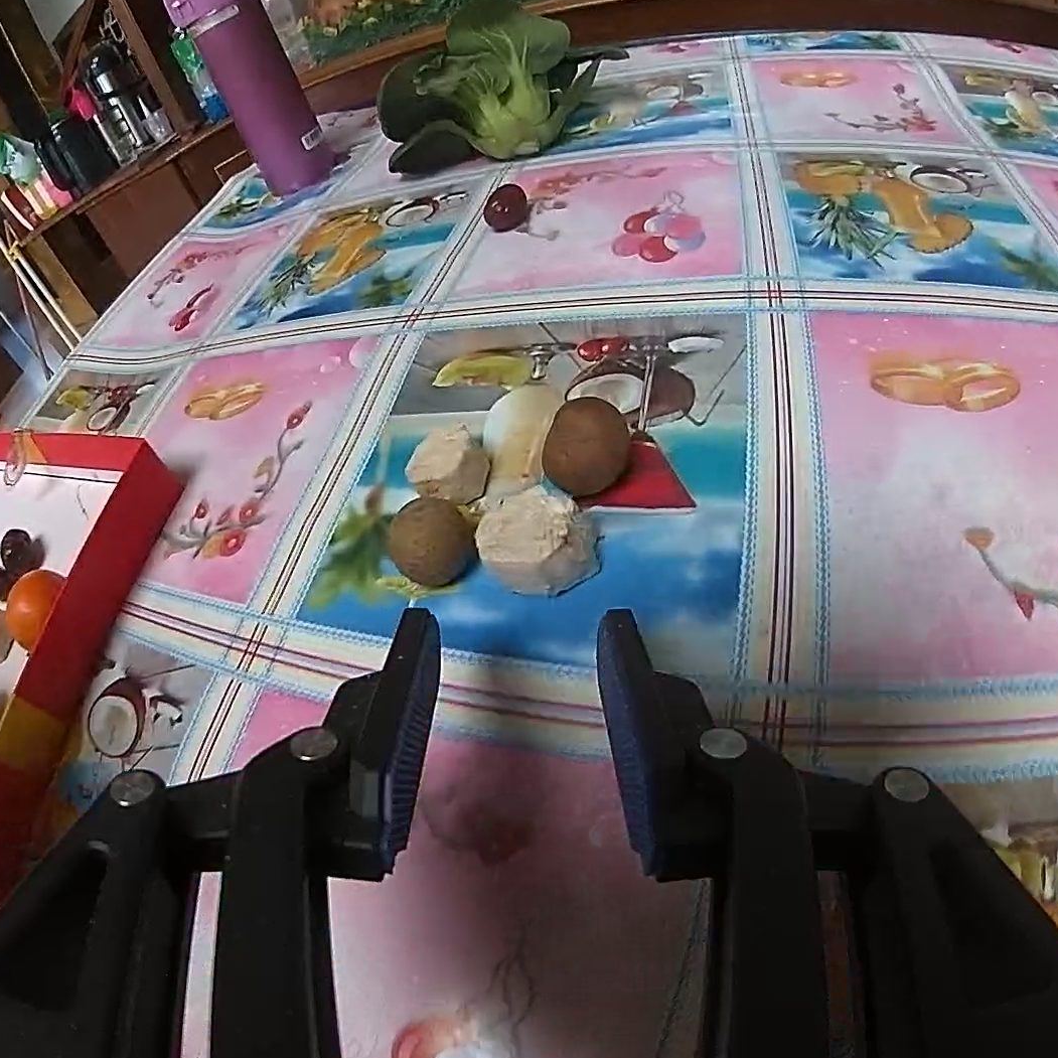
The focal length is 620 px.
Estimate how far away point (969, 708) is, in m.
0.102
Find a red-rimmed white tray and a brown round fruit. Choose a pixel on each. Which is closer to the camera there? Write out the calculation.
Red-rimmed white tray: at (102, 537), depth ~ 18.7 cm
Brown round fruit: at (588, 436), depth ~ 15.8 cm
Depths: 15.8 < 18.7
Answer: brown round fruit
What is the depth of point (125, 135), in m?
1.308
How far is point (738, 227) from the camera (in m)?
0.236
